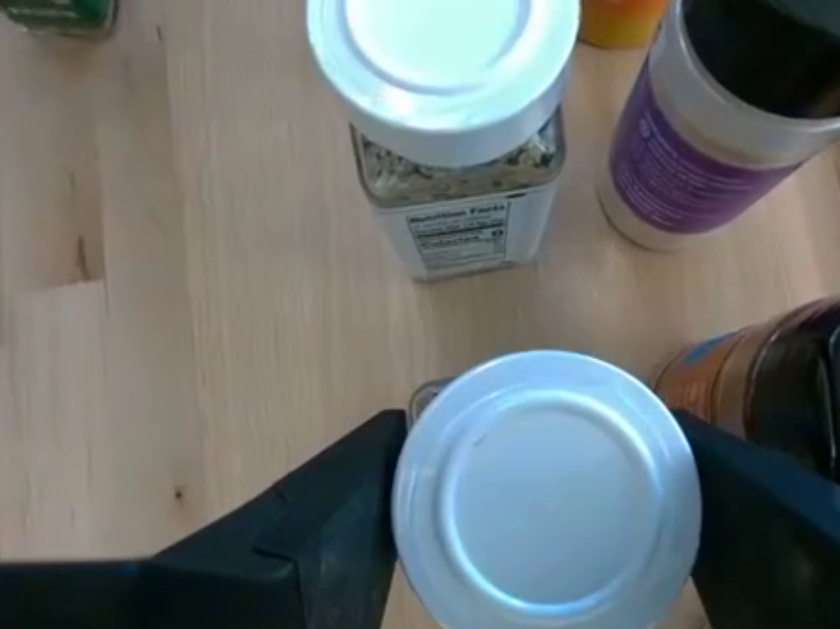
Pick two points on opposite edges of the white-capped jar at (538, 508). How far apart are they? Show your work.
Physical size ≈ 4.2 cm
Edges: (391, 508), (700, 508)
Apparent size = 700 − 391 = 309 px
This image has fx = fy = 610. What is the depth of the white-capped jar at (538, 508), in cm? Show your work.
Distance from the camera = focal length × physical size / apparent size = 610 × 4.2 / 309 = 8.3 cm
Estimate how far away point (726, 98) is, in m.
0.114
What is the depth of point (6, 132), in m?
0.258
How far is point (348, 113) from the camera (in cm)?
10.1
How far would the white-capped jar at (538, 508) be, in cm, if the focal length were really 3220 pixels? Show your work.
Distance from the camera = focal length × physical size / apparent size = 3220 × 4.2 / 309 = 43.8 cm
